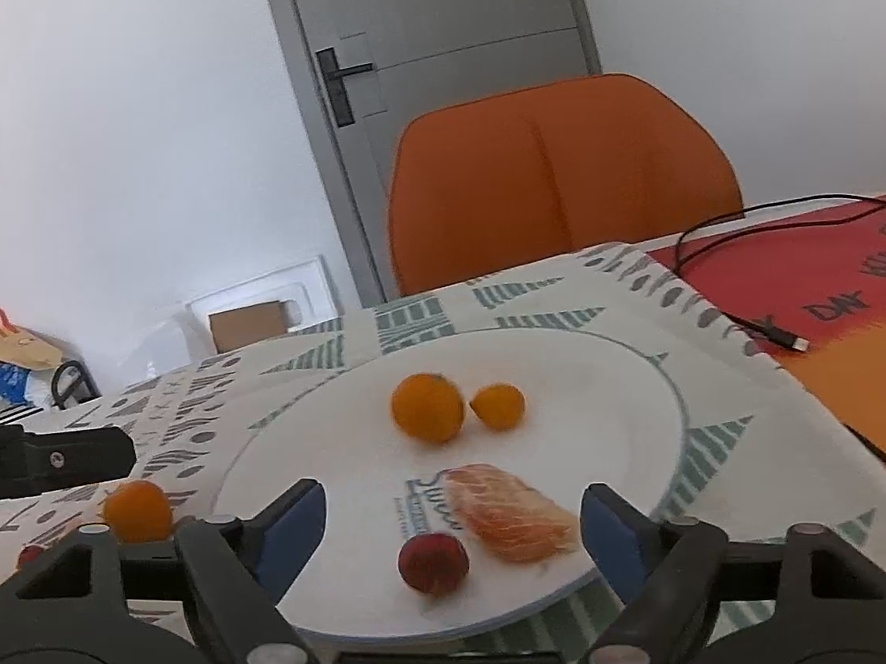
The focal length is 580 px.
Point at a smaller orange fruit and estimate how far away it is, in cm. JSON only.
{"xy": [498, 406], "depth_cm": 28.4}
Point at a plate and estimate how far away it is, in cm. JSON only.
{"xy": [629, 376], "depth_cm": 25.5}
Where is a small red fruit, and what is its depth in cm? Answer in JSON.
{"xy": [432, 563], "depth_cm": 19.3}
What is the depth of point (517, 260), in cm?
74.4
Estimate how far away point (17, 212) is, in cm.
148.9
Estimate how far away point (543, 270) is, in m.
0.503
